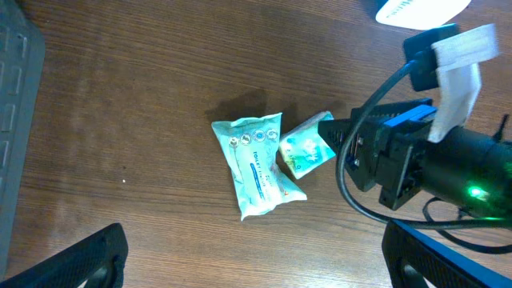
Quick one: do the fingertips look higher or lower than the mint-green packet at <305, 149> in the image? The fingertips are lower in the image.
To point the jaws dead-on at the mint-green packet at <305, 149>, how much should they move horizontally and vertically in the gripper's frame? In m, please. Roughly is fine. In the tool frame, pointing the fingers straight at the mint-green packet at <305, 149> calls for a shift of 0.06 m right and 0.07 m down.
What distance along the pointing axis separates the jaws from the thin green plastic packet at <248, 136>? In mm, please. 198 mm in the pointing direction.
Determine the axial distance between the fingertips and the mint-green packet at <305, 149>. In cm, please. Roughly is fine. 20 cm from the fingertips.
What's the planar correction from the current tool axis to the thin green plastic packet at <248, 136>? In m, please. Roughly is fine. The gripper should go 0.01 m left and 0.05 m down.
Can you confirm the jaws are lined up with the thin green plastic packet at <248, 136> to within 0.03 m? No.
